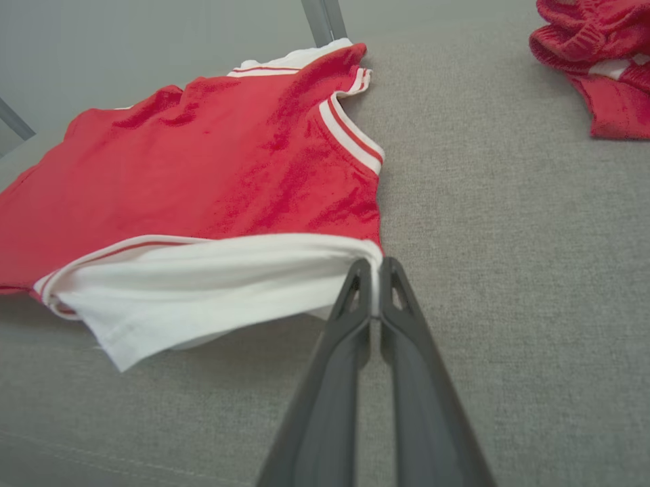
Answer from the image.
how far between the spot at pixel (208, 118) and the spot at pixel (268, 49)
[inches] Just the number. 21.4
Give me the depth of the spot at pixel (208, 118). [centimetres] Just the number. 33.7
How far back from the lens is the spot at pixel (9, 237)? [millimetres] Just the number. 328
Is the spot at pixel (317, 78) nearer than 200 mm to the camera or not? No
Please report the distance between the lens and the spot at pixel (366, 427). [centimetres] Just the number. 14.0
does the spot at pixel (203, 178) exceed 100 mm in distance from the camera Yes
